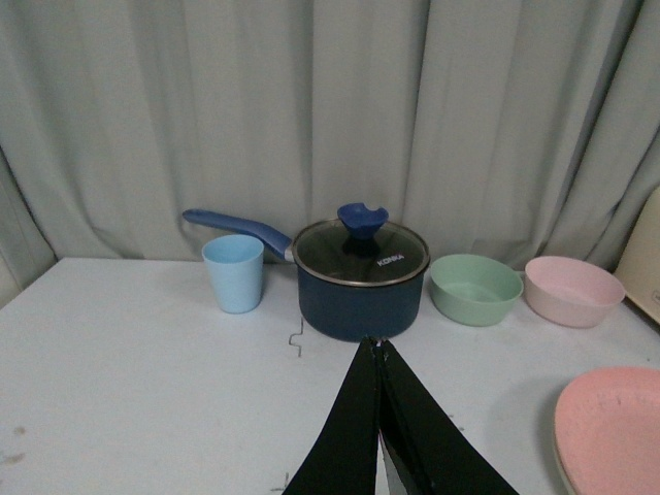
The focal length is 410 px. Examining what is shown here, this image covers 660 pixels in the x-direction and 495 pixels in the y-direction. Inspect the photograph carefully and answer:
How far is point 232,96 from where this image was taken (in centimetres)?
48.4

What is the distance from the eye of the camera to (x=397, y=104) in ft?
1.595

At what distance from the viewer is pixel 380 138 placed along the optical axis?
1.675 ft

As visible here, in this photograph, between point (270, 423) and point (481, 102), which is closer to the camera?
point (270, 423)

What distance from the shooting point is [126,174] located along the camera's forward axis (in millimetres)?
541

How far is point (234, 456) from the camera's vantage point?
0.366 m

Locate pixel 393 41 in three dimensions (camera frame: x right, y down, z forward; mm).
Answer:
(70, -232, 448)

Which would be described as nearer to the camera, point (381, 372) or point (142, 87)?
point (381, 372)

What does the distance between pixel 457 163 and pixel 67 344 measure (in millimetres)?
527

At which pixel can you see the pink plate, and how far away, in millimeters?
[614,427], 382 millimeters

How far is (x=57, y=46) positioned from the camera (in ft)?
1.534

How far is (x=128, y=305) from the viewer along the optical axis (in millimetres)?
552

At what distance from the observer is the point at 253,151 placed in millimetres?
524

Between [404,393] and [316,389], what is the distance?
0.376 metres

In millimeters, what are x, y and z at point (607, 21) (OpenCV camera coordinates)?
(300, -251, 440)

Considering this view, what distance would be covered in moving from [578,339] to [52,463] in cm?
58.0

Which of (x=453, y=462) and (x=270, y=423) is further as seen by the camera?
(x=270, y=423)

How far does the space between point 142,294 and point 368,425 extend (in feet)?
1.873
